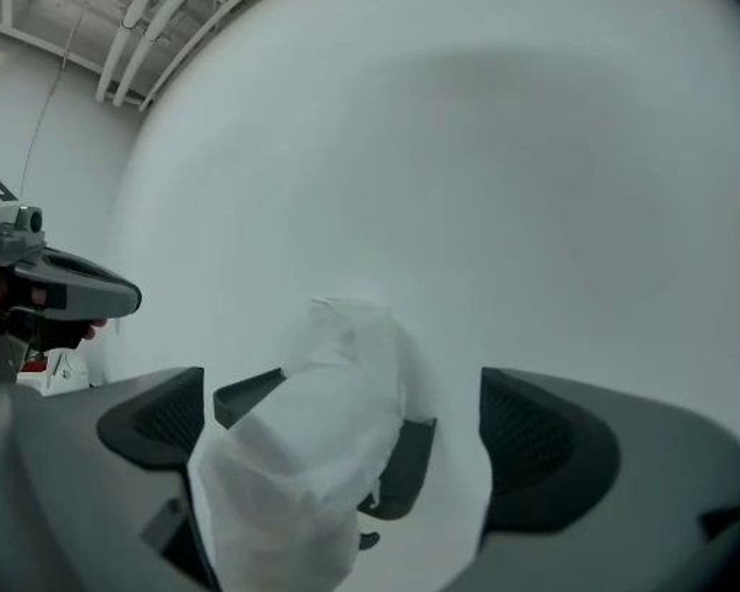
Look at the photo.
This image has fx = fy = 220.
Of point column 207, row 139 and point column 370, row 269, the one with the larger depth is point column 207, row 139.
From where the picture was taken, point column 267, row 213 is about 24.3cm away.
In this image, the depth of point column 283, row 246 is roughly 23.1cm.
